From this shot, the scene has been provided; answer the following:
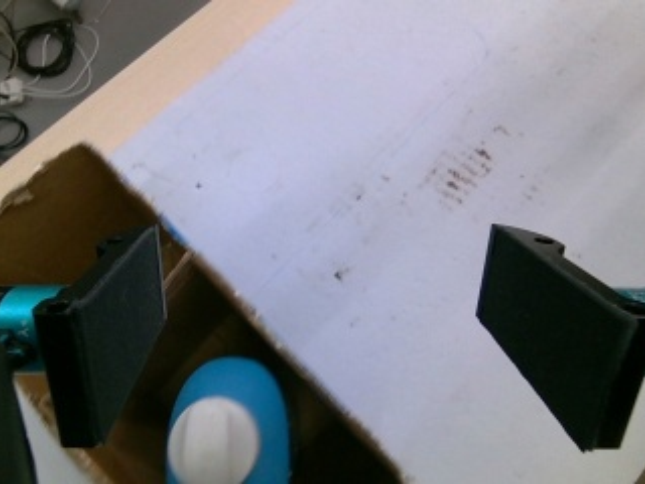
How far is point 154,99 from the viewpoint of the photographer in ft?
1.480

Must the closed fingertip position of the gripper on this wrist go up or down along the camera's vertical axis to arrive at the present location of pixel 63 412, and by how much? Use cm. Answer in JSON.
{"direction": "down", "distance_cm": 2.1}

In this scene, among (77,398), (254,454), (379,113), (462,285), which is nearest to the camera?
(77,398)

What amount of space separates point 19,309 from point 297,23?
1.552 feet

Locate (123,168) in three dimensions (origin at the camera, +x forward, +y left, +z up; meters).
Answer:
(0.408, 0.192, 0.071)

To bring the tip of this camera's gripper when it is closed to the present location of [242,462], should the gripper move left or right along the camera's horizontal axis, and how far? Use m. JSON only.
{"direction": "left", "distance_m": 0.028}

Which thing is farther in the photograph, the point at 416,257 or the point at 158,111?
the point at 158,111

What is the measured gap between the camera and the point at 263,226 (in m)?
0.391

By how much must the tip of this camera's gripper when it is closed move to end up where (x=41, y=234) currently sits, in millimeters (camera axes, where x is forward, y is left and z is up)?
(139, 172, 12)

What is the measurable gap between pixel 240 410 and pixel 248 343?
0.191m

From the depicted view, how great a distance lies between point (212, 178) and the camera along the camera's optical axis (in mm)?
407

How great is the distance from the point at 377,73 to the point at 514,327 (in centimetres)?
40.0

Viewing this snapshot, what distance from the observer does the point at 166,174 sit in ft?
1.334

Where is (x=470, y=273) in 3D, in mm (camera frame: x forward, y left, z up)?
(383, -125, -27)

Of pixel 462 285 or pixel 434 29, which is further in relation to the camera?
pixel 434 29

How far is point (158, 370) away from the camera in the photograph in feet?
1.071

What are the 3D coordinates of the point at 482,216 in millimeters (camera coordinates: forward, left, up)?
(401, -141, 22)

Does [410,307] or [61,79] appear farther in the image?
[61,79]

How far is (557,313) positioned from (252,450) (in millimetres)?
118

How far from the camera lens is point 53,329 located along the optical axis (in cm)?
6.5

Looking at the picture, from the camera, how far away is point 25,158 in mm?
432

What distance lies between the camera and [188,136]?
1.381 ft

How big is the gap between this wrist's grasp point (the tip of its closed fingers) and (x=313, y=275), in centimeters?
26.5

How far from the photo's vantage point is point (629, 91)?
449 millimetres

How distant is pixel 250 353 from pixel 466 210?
22.6 centimetres

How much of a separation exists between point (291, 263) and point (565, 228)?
241 millimetres

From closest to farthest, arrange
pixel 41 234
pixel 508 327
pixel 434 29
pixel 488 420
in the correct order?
1. pixel 508 327
2. pixel 41 234
3. pixel 488 420
4. pixel 434 29
